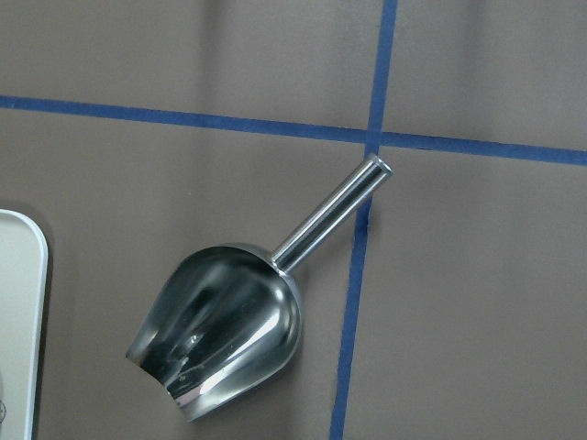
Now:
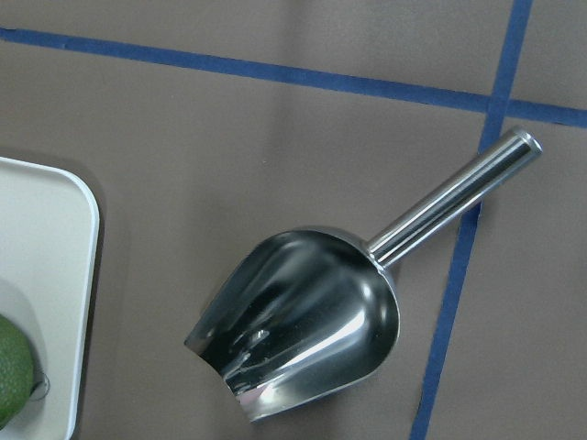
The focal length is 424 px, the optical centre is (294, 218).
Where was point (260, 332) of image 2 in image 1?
[194, 338]
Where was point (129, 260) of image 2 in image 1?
[76, 288]
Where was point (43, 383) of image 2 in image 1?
[0, 410]
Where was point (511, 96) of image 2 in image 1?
[382, 129]
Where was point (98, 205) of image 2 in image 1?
[46, 240]
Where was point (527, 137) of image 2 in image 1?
[379, 161]
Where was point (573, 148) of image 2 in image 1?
[435, 168]
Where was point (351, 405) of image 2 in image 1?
[279, 400]
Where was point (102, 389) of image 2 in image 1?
[55, 409]
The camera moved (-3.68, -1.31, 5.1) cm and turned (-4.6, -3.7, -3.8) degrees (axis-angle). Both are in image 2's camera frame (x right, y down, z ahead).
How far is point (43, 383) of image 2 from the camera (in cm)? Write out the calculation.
Match in image 1: (0, 410)
Lens distortion: small
Without the rotation = (0, 410) rotated by (4.6, 3.7, 3.8) degrees = (37, 346)
Disparity in y = 346 - 383 = -37 px
Pixels from centre = 346 - 218 = 128 px
Depth = (focal length * move down - pixels from centre * move ahead) / disparity = (424 * (-1.31) - 128 * 5.1) / (-37) = (-555.44 - 652.8) / (-37) = -1208.24 / (-37) = 32.7 cm
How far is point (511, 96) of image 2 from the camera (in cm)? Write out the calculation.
Match in image 1: (382, 129)
Lens distortion: small
Without the rotation = (382, 129) rotated by (4.6, 3.7, 3.8) degrees = (420, 98)
Disparity in x = 420 - 511 = -91 px
Pixels from centre = 420 - 294 = 126 px
Depth = (focal length * move right - pixels from centre * move ahead) / disparity = (424 * (-3.68) - 126 * 5.1) / (-91) = (-1560.32 - 642.6) / (-91) = -2202.92 / (-91) = 24.2 cm
